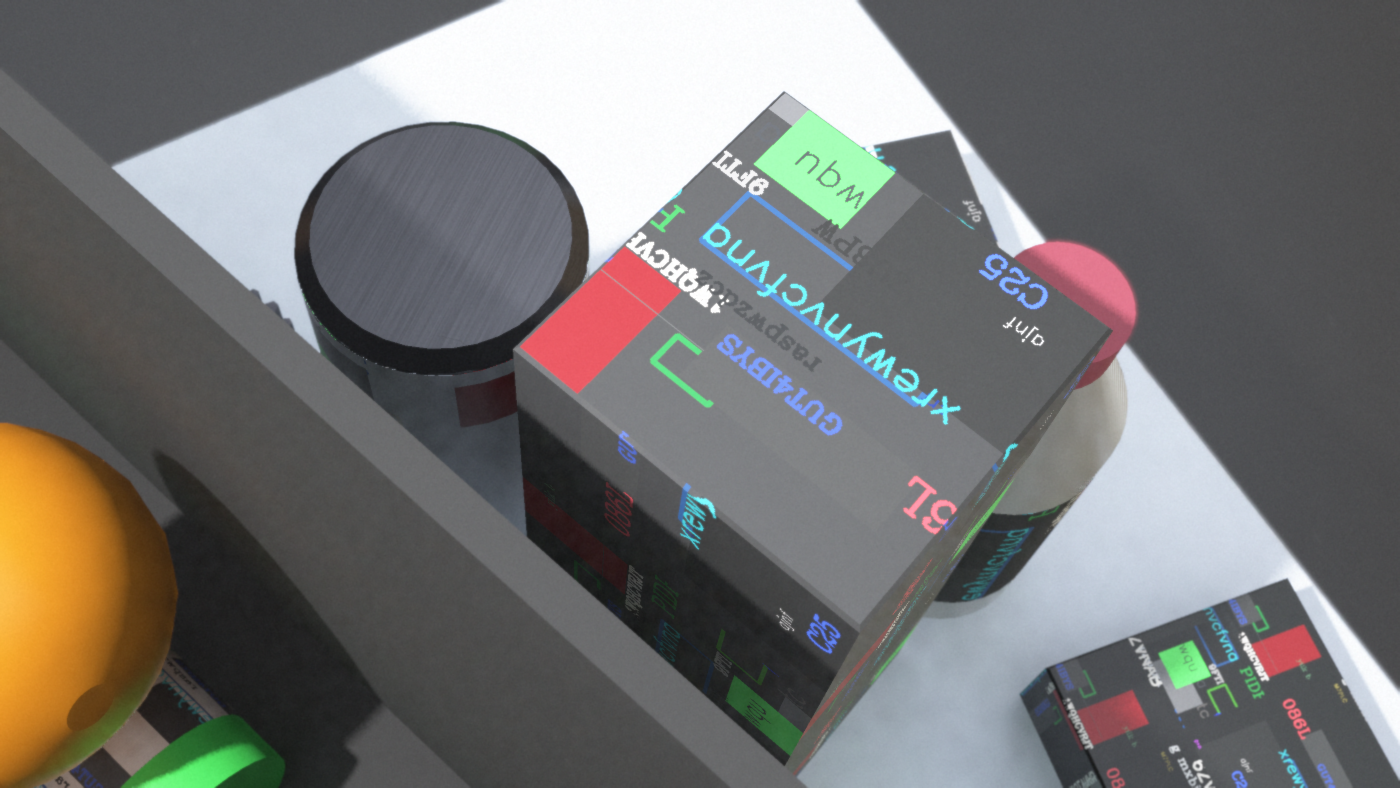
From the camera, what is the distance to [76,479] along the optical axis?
323mm

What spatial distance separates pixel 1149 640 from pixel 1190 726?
2.4 cm

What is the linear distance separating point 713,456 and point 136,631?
145mm

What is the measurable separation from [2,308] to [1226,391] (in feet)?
3.903

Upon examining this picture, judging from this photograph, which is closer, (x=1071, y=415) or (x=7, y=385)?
(x=1071, y=415)

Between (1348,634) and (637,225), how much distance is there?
24.5 cm

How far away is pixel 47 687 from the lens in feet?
1.015

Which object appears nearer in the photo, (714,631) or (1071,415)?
(714,631)

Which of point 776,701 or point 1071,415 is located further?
point 1071,415

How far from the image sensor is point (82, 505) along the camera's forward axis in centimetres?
31.9

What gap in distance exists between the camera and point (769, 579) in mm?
252

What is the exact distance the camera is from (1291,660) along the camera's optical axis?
16.61 inches

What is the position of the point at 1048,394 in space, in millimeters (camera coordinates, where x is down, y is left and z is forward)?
(0, -58, 260)

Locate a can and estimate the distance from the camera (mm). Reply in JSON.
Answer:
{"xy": [442, 284], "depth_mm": 346}

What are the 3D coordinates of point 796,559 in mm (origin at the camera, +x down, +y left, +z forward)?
(26, -15, 244)

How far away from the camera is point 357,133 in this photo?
505 millimetres

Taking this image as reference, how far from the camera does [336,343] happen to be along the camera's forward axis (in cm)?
34.5

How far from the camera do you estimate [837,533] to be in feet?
0.810
